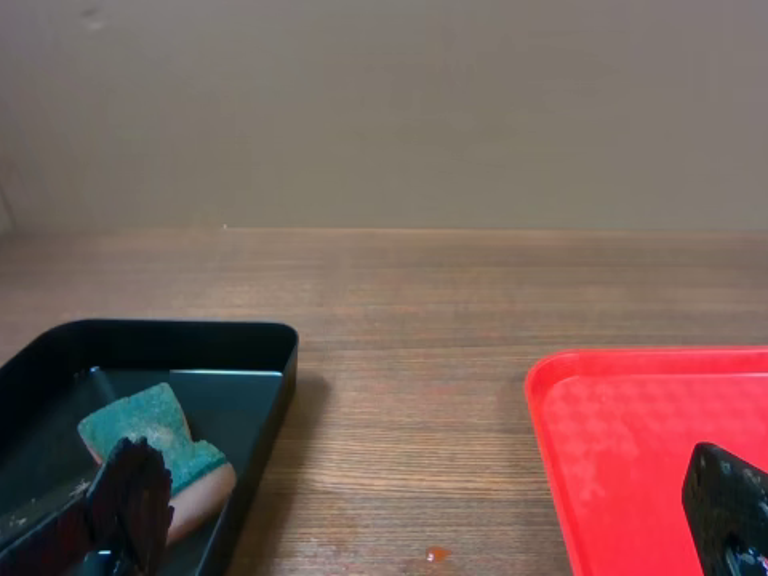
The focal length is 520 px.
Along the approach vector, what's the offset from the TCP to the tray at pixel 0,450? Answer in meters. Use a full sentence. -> Ignoring sideways offset, the tray at pixel 0,450 is ahead of the fingertips along the gripper's axis by 0.171 m.
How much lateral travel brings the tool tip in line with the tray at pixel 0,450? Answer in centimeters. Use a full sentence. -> The side offset from the fingertips to the tray at pixel 0,450 works out to 26.4 cm to the left.
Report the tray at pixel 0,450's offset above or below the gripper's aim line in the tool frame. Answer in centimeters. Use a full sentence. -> For the arm to point straight at the tray at pixel 0,450, its up/down shift in the tool frame is 15.8 cm down.
